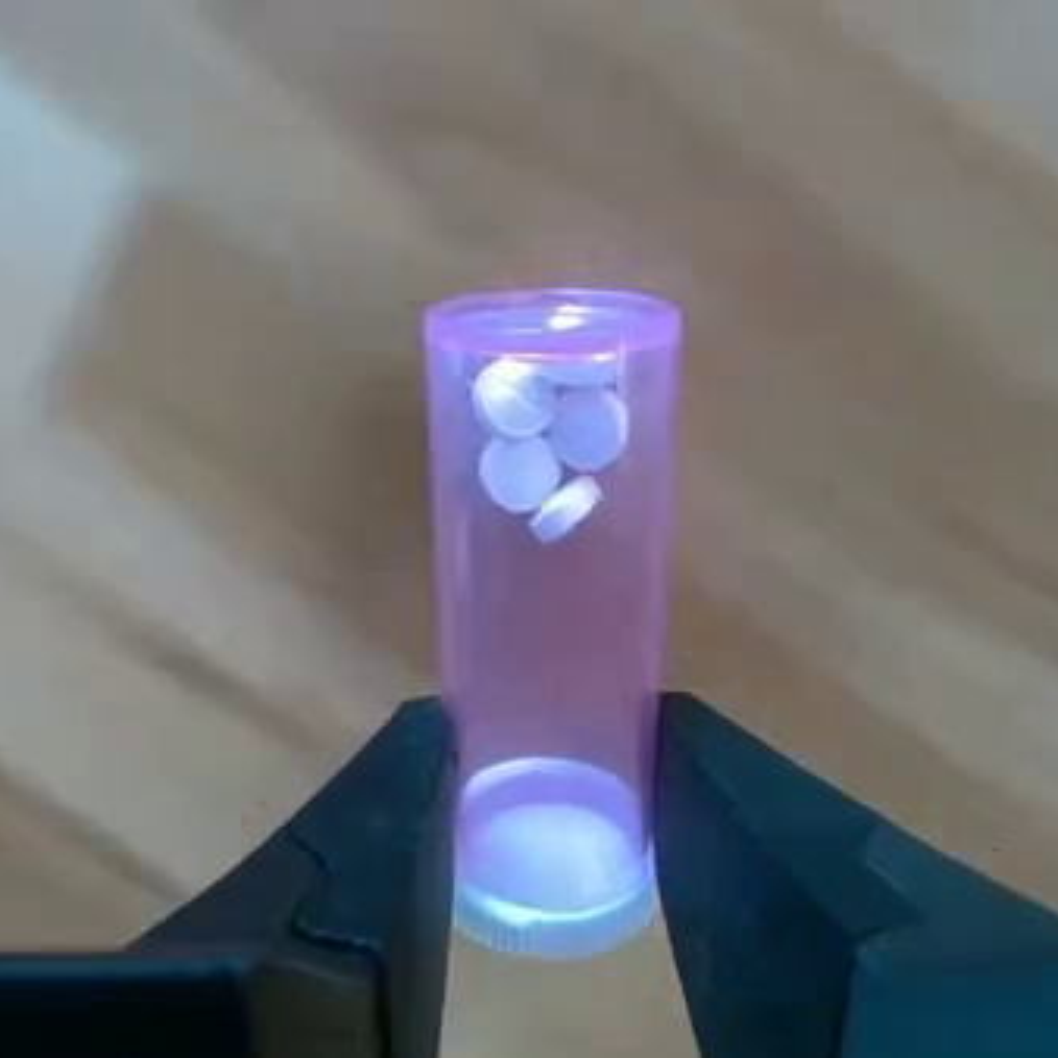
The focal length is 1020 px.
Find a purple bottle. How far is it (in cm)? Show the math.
Pixel: (555, 596)
Edges: (552, 289), (552, 953)
Apparent span = 953 - 289 = 664 px
True span: about 6.7 cm
Distance from the camera = focal length * true span / apparent span = 1020 * 6.7 / 664 = 10.3 cm
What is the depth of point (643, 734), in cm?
10.1
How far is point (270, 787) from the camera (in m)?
0.141
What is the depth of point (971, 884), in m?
0.066
